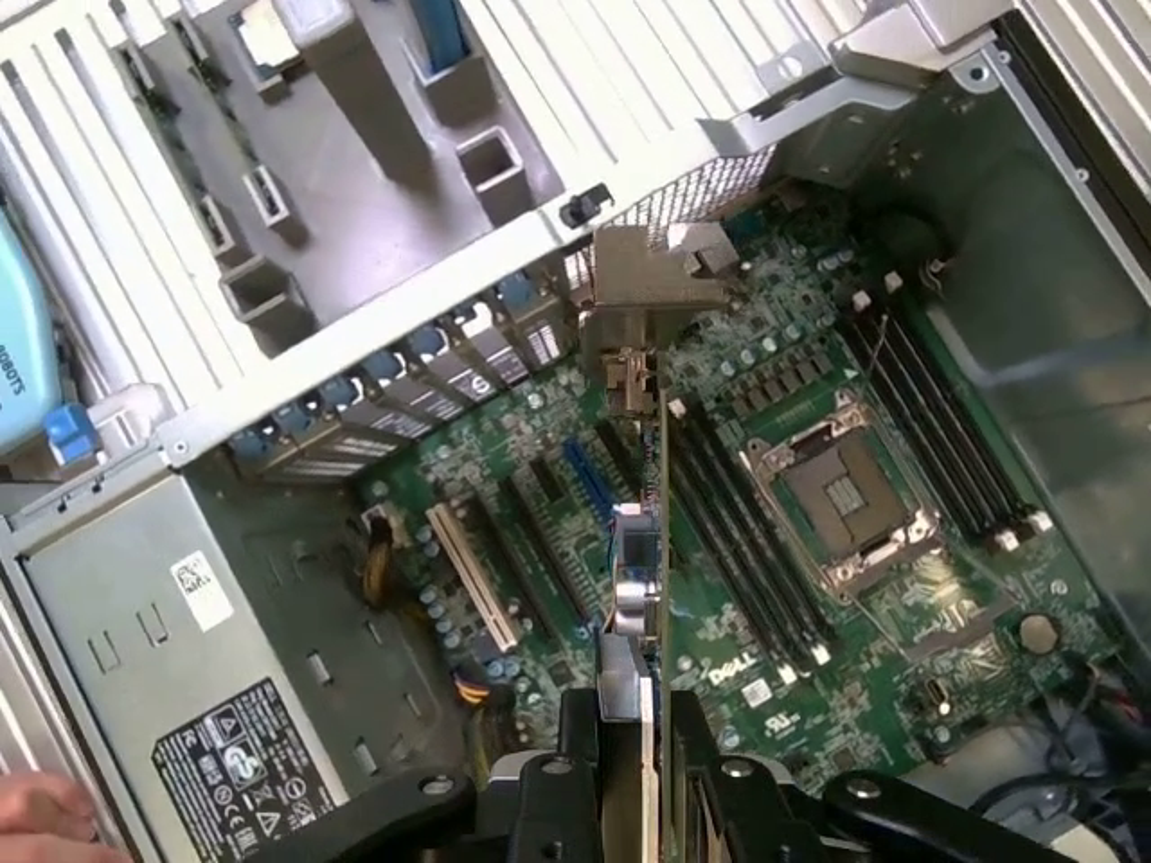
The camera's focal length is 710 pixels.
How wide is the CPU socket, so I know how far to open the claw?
roughly 72 millimetres
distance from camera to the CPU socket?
roughly 383 millimetres
